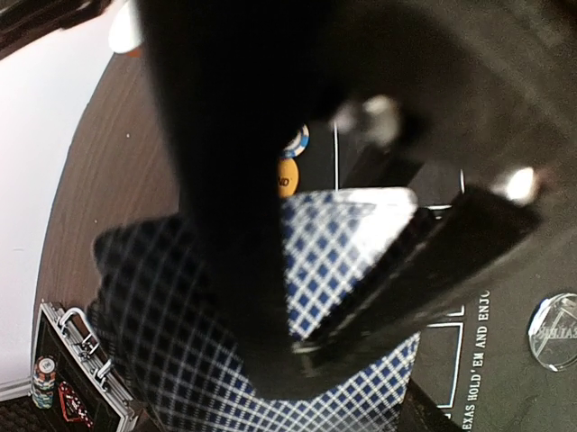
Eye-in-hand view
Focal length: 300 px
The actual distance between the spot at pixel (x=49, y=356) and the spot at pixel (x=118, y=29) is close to 47 cm.
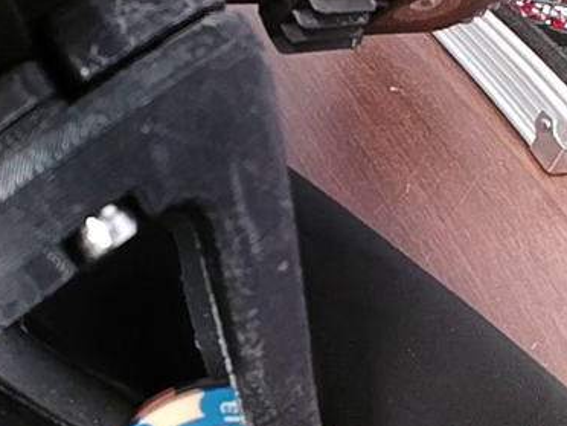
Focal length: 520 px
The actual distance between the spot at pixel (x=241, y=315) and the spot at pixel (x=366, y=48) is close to 20 cm.
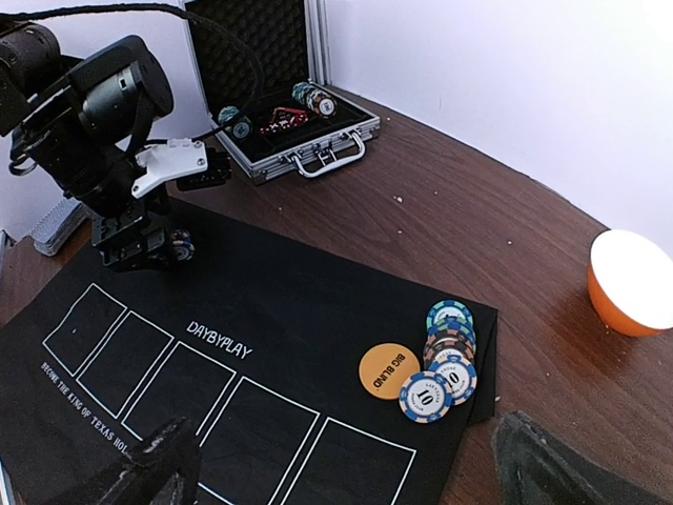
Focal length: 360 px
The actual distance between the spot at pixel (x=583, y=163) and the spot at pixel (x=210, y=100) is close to 57 cm.
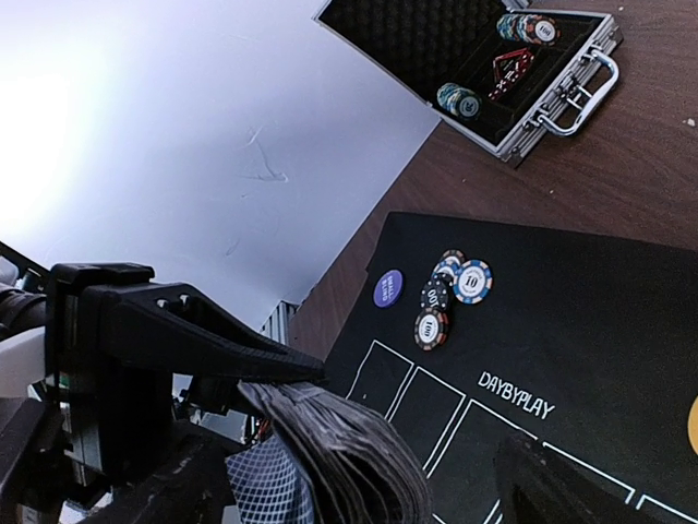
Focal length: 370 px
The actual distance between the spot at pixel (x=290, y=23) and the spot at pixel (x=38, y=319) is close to 51 cm.
